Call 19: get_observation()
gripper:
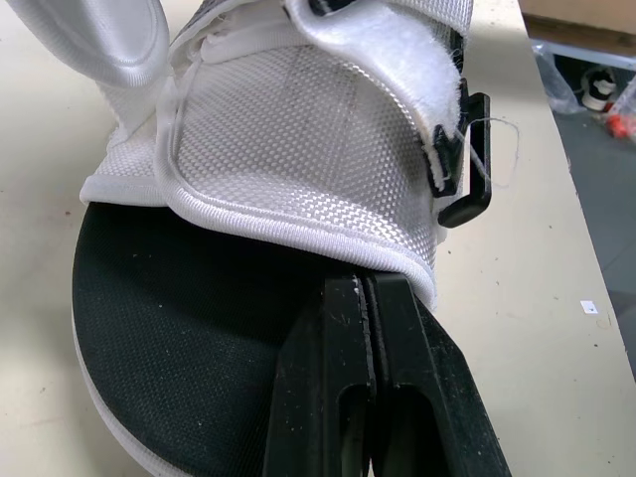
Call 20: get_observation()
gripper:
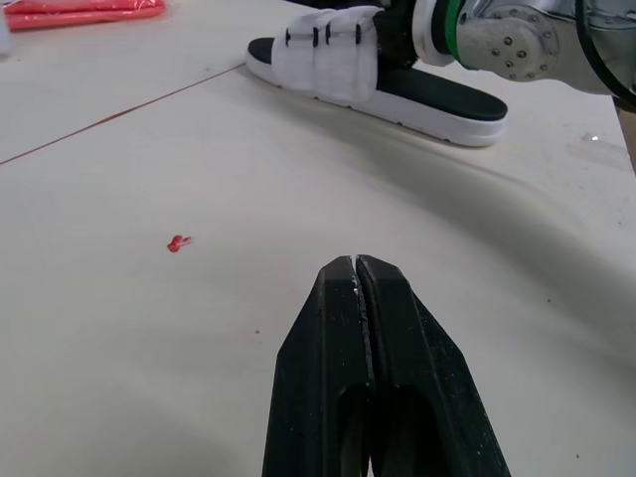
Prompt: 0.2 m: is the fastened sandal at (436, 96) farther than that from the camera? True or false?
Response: True

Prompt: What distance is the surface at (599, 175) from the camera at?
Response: 0.324 m

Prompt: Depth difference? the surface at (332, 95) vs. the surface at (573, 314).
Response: 0.135 m

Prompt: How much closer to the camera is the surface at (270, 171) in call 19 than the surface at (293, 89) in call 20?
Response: 0.264 m

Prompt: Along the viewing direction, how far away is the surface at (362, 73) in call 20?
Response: 0.322 m

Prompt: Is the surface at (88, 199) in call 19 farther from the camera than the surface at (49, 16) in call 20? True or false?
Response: False

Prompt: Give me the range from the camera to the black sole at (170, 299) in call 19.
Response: 0.098 m

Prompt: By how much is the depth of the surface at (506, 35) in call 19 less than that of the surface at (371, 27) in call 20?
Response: 0.063 m

